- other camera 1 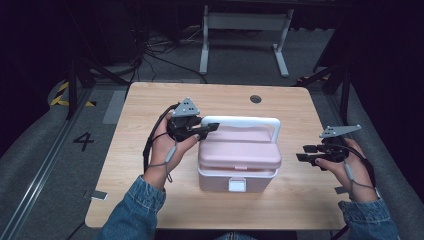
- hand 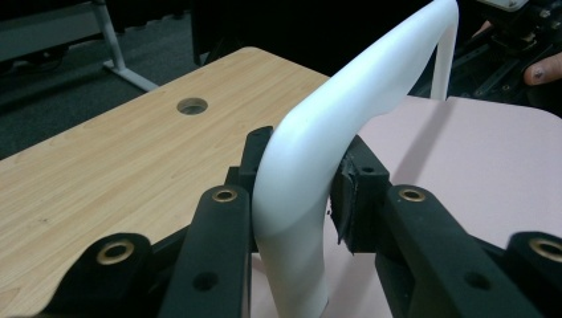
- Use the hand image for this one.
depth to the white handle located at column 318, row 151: 0.09 m
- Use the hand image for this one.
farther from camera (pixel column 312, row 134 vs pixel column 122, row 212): pixel column 122, row 212
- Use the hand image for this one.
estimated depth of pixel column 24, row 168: 0.36 m
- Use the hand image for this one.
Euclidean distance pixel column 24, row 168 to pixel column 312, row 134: 0.43 m
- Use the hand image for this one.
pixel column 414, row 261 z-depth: 0.06 m
